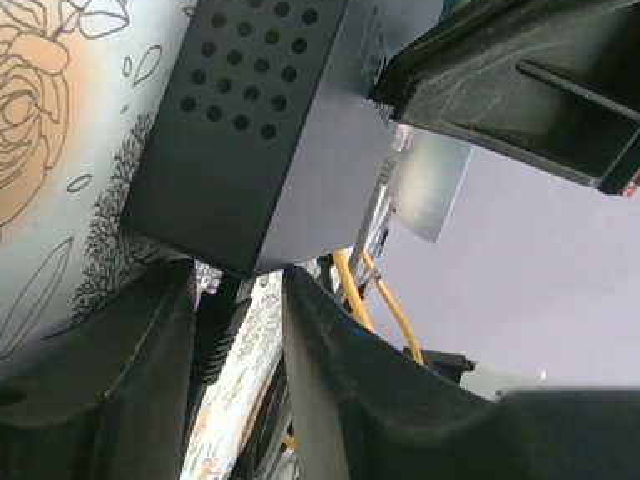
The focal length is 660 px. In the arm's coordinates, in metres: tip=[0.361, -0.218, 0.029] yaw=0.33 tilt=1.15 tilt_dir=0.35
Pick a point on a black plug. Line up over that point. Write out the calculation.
Black plug: pixel (216, 310)
Going straight down, the gripper lands at: (185, 255)
Error right in the image: about -0.010 m (measured in the arm's xy plane; from this camera angle, the point appears right of the landing spot)
Error up in the image: about 0.000 m
Image right, in the arm's axes = (cos(yaw), sin(yaw)) = (cos(0.33), sin(0.33)) = (0.946, 0.324)
Image up, in the arm's axes = (-sin(yaw), cos(yaw)) = (-0.324, 0.946)
Move = error right * image right + error up * image up = -0.010 * (0.946, 0.324) + 0.000 * (-0.324, 0.946) = (-0.009, -0.003) m
Target = tip + move = (0.361, -0.218) + (-0.009, -0.003) = (0.352, -0.221) m
Distance to move = sqrt((-0.009)^2 + (-0.003)^2) = 0.009 m
Lined up before the move (within 0.02 m)? 0.009 < 0.02, so yes
